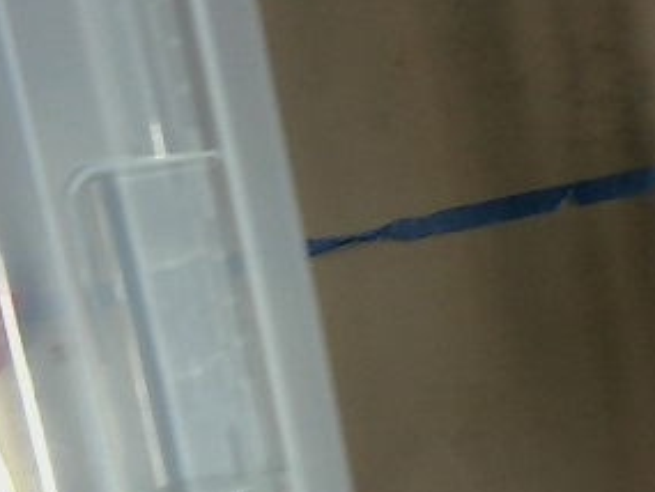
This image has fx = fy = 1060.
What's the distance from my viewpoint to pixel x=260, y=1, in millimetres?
I'd say 410 mm.
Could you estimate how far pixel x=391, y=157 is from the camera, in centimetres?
Maybe 41.7 cm.
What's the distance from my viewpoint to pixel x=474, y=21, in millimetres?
About 406 mm from the camera.
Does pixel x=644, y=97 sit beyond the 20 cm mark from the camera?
Yes.
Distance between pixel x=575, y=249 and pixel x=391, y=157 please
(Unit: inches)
~3.2 in
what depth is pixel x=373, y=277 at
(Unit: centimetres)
The camera is 42.6 cm from pixel x=373, y=277.
